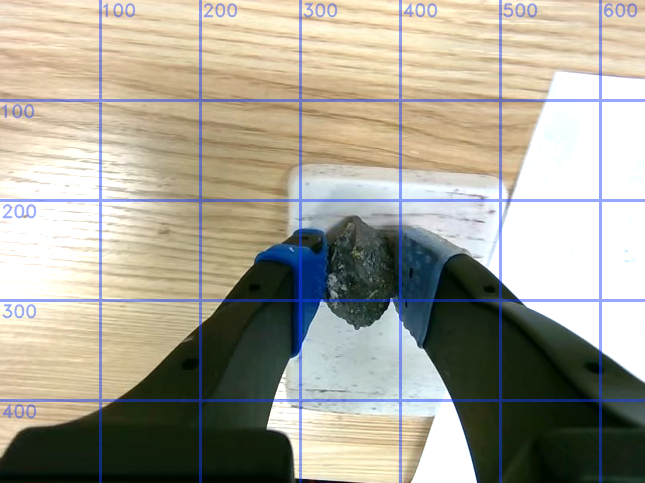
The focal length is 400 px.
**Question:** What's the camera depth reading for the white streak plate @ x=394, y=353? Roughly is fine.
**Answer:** 139 millimetres

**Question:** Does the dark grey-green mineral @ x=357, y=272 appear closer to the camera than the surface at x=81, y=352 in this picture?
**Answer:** yes

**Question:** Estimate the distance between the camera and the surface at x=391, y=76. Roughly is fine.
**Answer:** 102 millimetres

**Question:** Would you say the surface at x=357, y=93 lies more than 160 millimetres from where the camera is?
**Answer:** no

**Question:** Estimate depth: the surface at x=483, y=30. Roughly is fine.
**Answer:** 96 millimetres

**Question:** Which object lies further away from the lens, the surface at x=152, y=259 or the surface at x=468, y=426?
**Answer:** the surface at x=152, y=259

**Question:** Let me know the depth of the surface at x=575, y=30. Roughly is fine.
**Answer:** 95 millimetres

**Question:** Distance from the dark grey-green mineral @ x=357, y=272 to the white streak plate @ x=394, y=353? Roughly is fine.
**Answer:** 35 millimetres

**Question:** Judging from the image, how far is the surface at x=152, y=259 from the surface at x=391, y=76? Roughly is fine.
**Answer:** 95 millimetres

